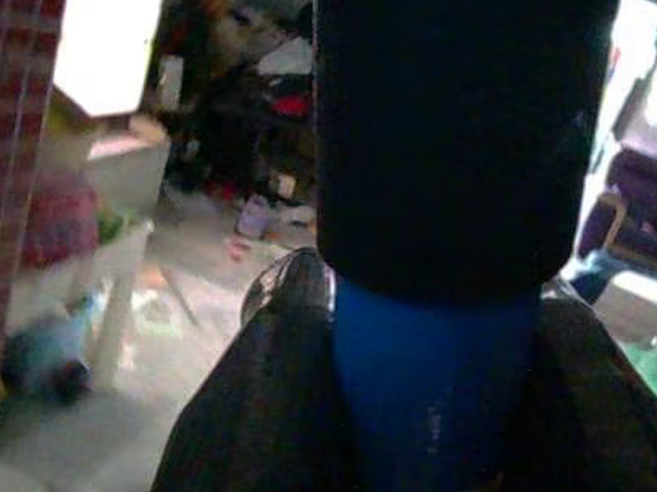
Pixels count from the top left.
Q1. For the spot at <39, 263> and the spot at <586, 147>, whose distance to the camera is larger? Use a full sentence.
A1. Between the spot at <586, 147> and the spot at <39, 263>, the one that lies farther from the camera is the spot at <39, 263>.

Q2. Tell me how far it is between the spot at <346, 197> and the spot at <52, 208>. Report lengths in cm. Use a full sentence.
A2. A string stretched from the spot at <346, 197> to the spot at <52, 208> would measure 112 cm.

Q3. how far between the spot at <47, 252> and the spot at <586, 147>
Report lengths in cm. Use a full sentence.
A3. As the crow flies, the spot at <47, 252> to the spot at <586, 147> is 112 cm.

